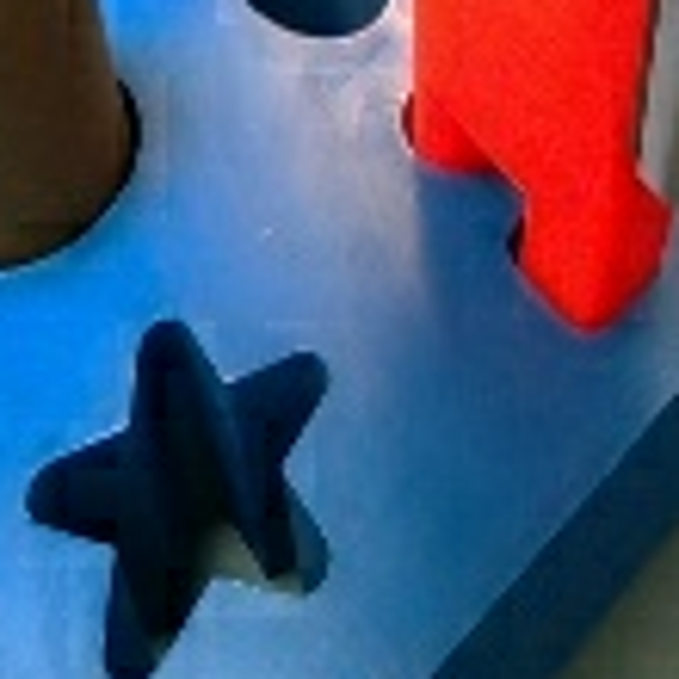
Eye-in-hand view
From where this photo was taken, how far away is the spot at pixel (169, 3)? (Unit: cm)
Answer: 21.1 cm
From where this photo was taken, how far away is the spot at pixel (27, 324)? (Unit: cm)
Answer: 17.2 cm
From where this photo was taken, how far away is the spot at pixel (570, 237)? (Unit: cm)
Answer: 15.0 cm
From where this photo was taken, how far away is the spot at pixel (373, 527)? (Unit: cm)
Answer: 14.8 cm
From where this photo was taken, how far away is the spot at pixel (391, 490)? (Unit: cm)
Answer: 15.1 cm
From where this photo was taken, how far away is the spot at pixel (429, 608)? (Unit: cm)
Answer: 14.1 cm
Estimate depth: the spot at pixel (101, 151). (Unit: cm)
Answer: 17.7 cm
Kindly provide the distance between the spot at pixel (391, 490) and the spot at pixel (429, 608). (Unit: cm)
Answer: 1.6 cm
